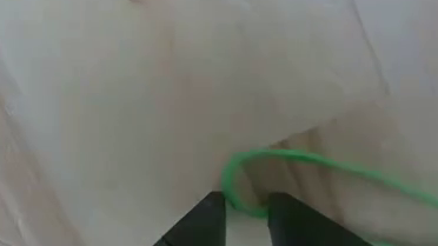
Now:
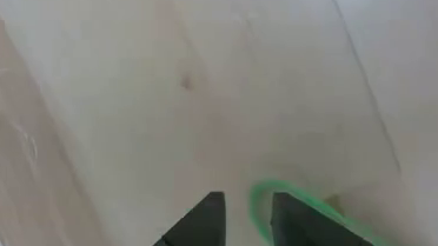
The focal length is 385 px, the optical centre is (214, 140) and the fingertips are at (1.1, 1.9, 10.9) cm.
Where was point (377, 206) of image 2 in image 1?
[359, 140]
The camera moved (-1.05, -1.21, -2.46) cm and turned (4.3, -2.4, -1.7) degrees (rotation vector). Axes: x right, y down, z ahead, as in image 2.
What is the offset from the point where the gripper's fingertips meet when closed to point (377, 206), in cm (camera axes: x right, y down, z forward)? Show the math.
Match in image 1: (359, 140)
Lens distortion: small
Corrected for the turn = (359, 140) rotated by (-4.3, 2.4, 1.7) degrees = (378, 174)
Disparity in y = 174 − 206 = -32 px
Pixels from centre = 174 − 140 = 34 px
Depth = (focal length × move down − pixels from centre × move ahead) ÷ disparity = (385 × (-1.21) − 34 × (-2.46)) ÷ (-32) = (-465.85 − (-83.64)) ÷ (-32) = -382.21 ÷ (-32) = 11.9 cm
Right of the camera = (x − centre x) × depth ÷ focal length = (377 − 214) × 11.9 ÷ 385 = 5.0 cm
Down from the camera = (y − centre y) × depth ÷ focal length = (206 − 140) × 11.9 ÷ 385 = 2.0 cm
From the fingertips = (right, down, depth) − fingertips = (5.0, 2.0, 11.9) − (1.1, 1.9, 10.9) = (3.9, 0.1, 1.0) cm
Between the fingers? maybe
